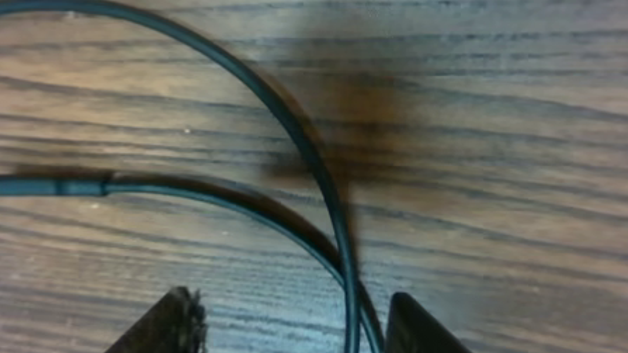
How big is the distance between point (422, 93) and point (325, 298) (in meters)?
0.065

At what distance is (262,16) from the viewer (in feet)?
0.391

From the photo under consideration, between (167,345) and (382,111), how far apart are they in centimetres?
7.7

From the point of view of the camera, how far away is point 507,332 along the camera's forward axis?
0.133 m

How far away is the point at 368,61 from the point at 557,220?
0.215 feet

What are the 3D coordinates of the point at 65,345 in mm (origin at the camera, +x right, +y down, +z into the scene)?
(-82, 55, 150)

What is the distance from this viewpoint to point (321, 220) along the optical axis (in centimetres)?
13.1

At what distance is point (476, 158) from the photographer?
0.122 meters

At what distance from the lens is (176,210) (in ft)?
0.442

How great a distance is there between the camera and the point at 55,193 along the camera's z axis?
0.134 meters

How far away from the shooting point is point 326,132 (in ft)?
0.410

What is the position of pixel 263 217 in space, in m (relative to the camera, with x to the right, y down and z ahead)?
(-0.015, 0.011, 0.131)

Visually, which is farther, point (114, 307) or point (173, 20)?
point (114, 307)

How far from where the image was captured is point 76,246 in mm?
141

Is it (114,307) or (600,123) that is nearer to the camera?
(600,123)

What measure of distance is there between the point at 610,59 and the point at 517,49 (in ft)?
0.074

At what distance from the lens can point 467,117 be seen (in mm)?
120

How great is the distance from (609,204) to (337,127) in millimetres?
74

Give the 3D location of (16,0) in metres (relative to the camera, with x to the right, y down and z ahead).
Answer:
(-0.086, -0.051, 0.125)

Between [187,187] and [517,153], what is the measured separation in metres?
0.092
